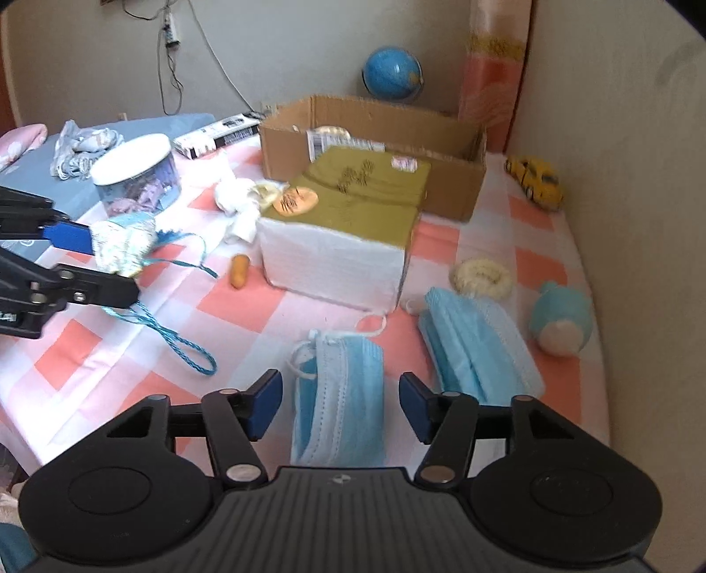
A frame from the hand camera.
Looking at this photo, would you say the point at 338,72 is nearer to the camera than the point at 177,344? Yes or no?
Answer:
no
i need the depth for the point at 441,307
Answer in meters. Answer in a sentence.
Answer:
From the lens, the point at 441,307 is about 0.185 meters away.
Checking: how far is the point at 583,181 from my camera right now in meters? Answer in a sentence.
Answer:
Along the camera's viewing axis, the point at 583,181 is 0.293 meters out.
If I'm looking through this camera, how far away is the point at 351,558 in meters? Answer in a sentence.
Answer:
The point at 351,558 has a depth from the camera of 0.036 meters.
Under 0.13 meters from the camera, the point at 542,231? Yes or no?
Answer:
no
